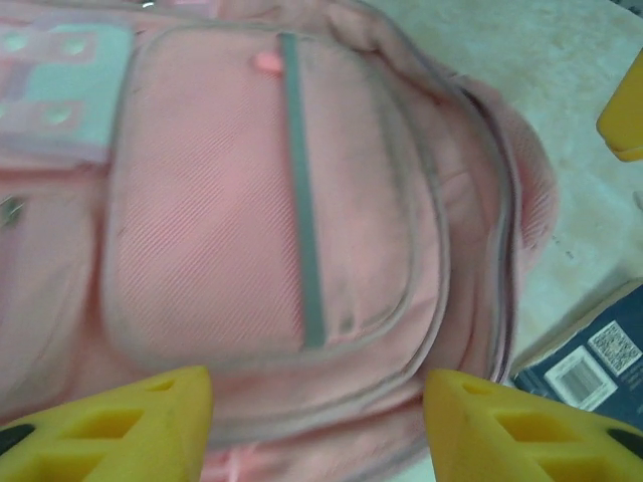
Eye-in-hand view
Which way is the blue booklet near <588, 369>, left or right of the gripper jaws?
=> right
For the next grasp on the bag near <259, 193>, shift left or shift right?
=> left
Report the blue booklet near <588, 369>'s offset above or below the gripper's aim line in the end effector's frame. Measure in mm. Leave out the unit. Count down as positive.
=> 98
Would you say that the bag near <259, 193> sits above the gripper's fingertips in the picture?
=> Yes
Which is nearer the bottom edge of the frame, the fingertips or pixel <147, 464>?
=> Pixel <147, 464>
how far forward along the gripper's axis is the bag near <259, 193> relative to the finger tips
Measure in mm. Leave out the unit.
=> 120
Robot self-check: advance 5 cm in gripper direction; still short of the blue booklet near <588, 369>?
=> Yes
